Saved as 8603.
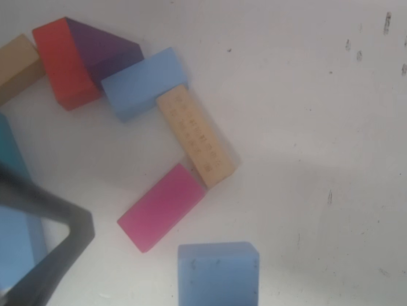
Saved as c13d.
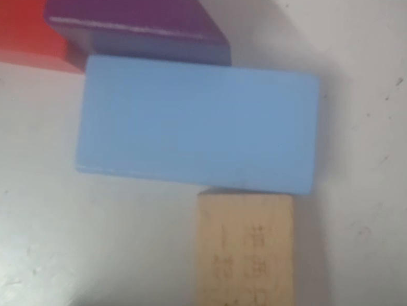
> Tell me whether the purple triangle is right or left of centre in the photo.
left
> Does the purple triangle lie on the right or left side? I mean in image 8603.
left
